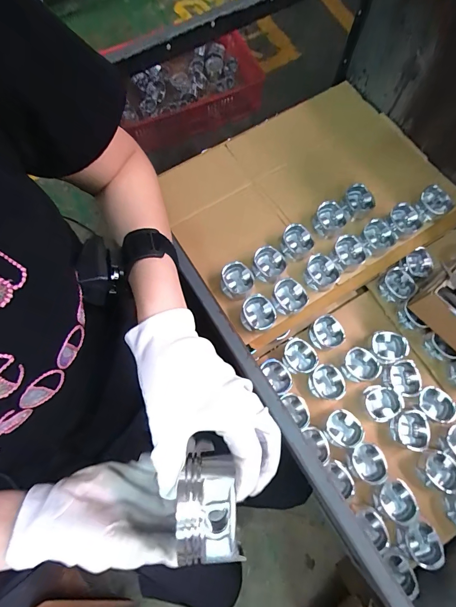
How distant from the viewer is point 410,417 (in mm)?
699

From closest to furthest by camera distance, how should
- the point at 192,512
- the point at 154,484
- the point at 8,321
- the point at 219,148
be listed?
1. the point at 8,321
2. the point at 192,512
3. the point at 154,484
4. the point at 219,148

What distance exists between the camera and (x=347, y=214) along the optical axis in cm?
78.3

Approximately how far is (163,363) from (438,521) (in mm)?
738

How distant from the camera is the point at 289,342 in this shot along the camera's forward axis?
76.0 cm

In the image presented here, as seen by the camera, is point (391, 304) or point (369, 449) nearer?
point (369, 449)

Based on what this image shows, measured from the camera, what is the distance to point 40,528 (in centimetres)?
26.3

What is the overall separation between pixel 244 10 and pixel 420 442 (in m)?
0.899

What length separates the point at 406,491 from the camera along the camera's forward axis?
64.7cm

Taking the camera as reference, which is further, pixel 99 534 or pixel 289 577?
pixel 289 577

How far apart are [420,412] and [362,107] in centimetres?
80.2

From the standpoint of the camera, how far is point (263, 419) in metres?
0.261

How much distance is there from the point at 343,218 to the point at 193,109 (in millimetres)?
924

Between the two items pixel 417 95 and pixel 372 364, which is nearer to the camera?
pixel 372 364

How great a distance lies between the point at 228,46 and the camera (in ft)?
4.663

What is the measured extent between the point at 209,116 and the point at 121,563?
4.747ft

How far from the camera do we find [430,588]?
0.591 metres

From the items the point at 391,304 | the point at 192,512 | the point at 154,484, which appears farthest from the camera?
the point at 391,304

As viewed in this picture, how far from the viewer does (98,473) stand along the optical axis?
31.3 cm

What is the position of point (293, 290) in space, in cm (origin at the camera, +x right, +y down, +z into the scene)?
(14.1, -2.9, 70.8)

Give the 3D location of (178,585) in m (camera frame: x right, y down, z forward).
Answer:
(-0.083, 0.480, 0.555)

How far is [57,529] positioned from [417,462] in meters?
0.704

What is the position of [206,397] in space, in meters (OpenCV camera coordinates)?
(-0.016, 0.072, 0.250)
